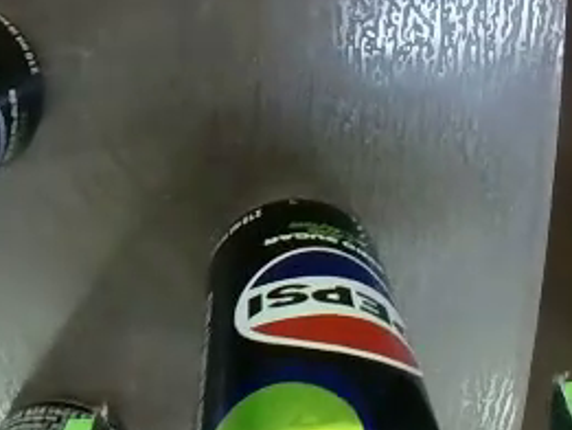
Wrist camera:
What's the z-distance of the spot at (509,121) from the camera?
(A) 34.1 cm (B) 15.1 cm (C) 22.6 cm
(C)

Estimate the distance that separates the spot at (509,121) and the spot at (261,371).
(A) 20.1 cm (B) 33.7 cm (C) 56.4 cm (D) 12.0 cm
(D)

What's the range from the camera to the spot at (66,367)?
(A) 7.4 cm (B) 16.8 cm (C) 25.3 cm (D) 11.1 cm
(C)

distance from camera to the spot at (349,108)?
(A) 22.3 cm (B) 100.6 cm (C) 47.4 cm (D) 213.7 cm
(A)

